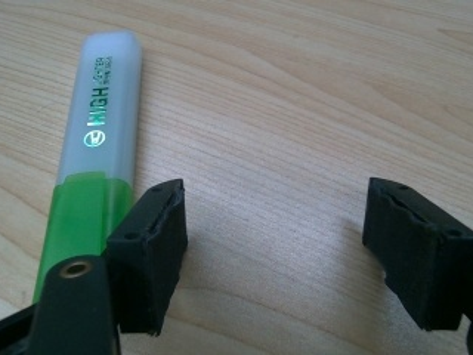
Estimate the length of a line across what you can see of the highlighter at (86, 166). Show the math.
Real span ≈ 2.4 cm
Opposite edges: (60, 162), (131, 175)
Apparent span = √((131 − 60)² + (175 − 162)²) = 72 px
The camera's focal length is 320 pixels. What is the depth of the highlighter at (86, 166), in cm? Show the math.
Depth = focal length × real span ÷ apparent span = 320 × 2.4 ÷ 72 = 10.7 cm
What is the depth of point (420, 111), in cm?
13.7
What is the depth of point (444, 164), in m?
0.123
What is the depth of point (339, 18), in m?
0.171
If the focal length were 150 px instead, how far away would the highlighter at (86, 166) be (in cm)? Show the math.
Depth = focal length × real span ÷ apparent span = 150 × 2.4 ÷ 72 = 5.0 cm
